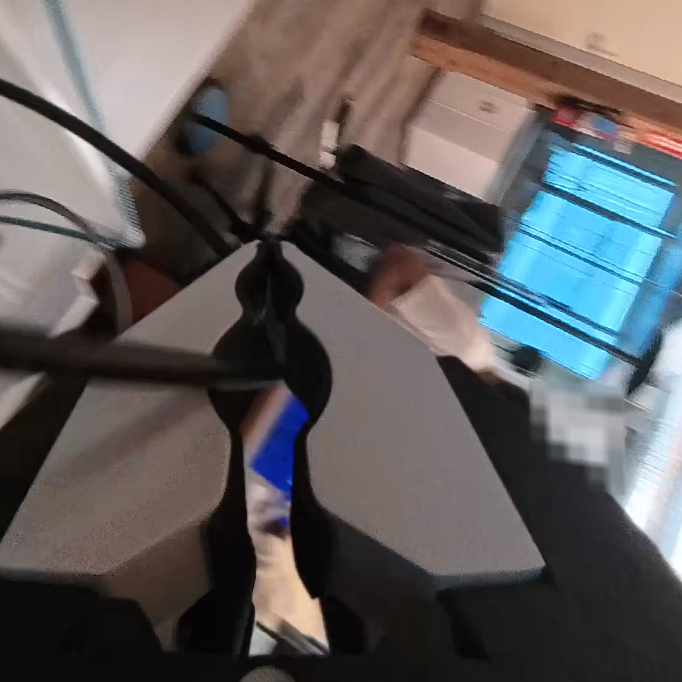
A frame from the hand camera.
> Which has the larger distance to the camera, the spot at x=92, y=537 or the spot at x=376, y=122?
spot at x=376, y=122
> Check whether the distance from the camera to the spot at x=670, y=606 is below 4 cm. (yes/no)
no
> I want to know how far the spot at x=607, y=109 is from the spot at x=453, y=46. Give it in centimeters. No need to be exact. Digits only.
86
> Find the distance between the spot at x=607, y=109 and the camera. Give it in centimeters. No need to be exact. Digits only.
313
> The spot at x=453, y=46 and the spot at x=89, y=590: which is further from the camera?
spot at x=453, y=46
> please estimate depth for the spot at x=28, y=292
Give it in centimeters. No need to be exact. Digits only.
24
